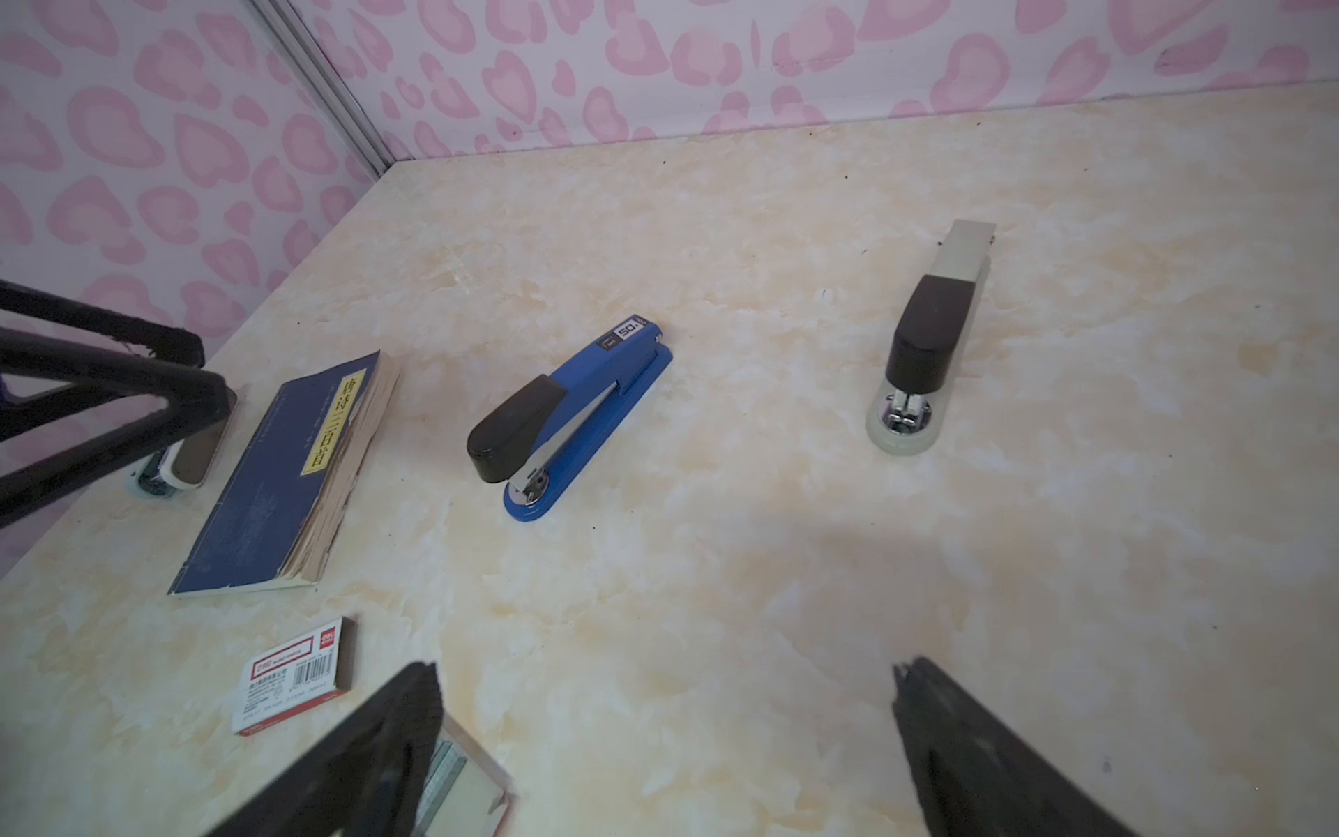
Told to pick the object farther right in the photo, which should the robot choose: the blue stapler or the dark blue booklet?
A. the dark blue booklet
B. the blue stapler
B
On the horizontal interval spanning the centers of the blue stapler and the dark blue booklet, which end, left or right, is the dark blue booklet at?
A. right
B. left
B
